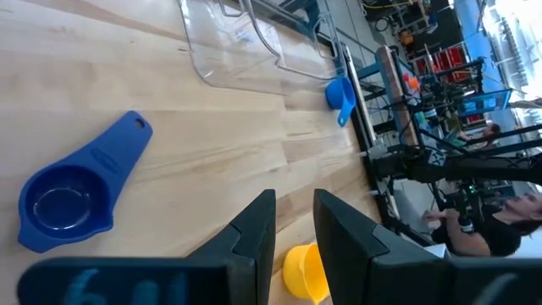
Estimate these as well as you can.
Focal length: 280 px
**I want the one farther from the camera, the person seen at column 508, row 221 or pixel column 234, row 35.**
person seen at column 508, row 221

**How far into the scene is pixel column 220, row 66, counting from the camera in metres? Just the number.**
0.375

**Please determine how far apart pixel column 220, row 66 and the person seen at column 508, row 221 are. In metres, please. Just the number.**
1.741

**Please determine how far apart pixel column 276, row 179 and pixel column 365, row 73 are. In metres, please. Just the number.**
1.565

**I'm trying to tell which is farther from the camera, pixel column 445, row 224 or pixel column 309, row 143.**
pixel column 445, row 224

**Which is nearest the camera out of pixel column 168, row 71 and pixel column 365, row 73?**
pixel column 168, row 71

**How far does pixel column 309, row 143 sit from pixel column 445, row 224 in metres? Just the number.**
1.426

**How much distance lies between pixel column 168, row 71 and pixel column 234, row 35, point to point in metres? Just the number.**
0.157

